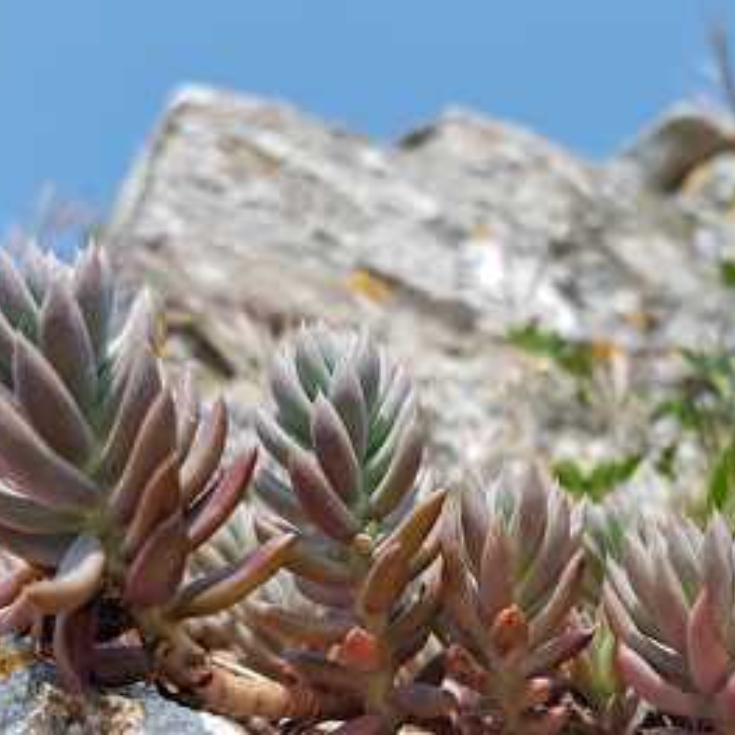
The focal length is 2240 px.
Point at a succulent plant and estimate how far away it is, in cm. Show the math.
Location: (93, 470)
Edge pixels: (4, 252), (177, 683)
Span in the image = sqrt((177 - 4)**2 + (683 - 252)**2) = 464 px
True span ~ 7.6 cm
Depth = focal length * true span / span in the image = 2240 * 7.6 / 464 = 36.7 cm
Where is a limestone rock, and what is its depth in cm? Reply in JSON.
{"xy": [487, 255], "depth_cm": 112.8}
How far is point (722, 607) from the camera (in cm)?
37.4
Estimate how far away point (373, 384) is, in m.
0.389
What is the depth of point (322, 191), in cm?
117.2
